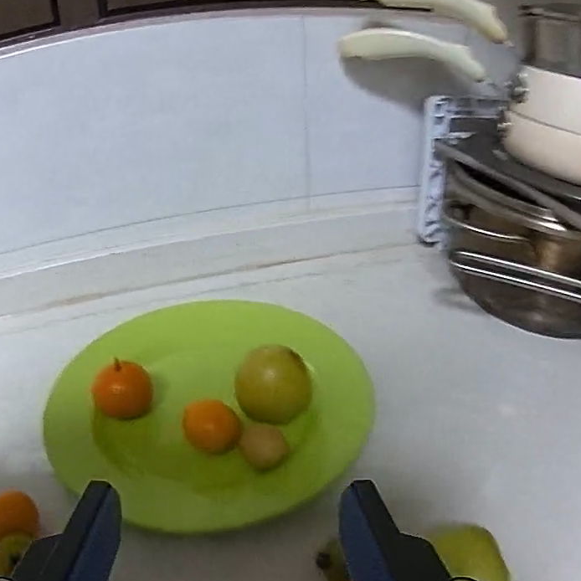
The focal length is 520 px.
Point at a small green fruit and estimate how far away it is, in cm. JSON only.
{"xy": [466, 549], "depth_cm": 20.1}
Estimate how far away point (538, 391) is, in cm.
33.8
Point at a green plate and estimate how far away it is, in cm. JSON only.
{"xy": [192, 348], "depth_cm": 40.1}
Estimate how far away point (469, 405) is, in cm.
33.5
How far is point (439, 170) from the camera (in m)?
0.461
